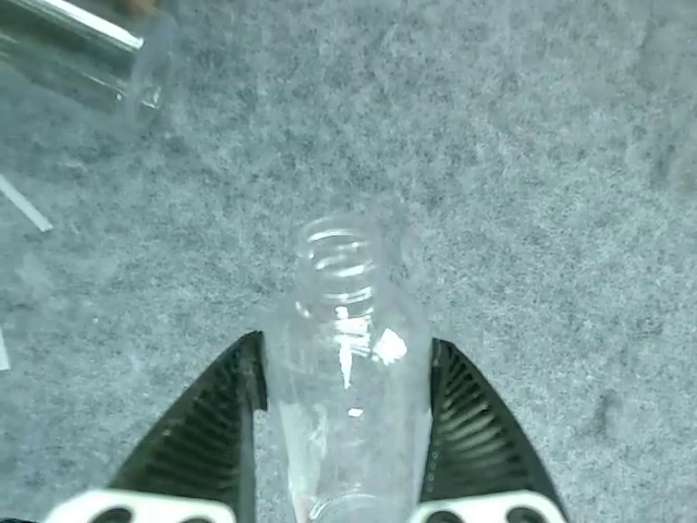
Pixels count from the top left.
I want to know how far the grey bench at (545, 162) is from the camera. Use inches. 8.2in.
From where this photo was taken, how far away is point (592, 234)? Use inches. 8.6in.
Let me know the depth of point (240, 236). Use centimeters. 18.7cm.
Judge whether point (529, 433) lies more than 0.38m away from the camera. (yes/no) No.
